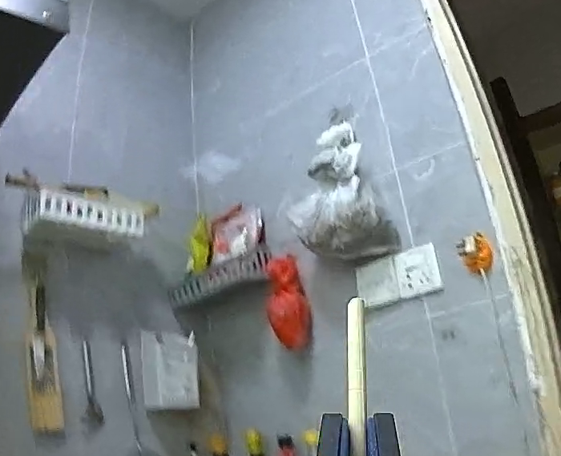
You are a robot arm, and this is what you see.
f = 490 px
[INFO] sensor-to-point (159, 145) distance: 1.316 metres
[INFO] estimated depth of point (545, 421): 0.669 metres
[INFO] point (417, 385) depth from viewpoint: 0.827 metres
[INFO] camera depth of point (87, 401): 0.899 metres
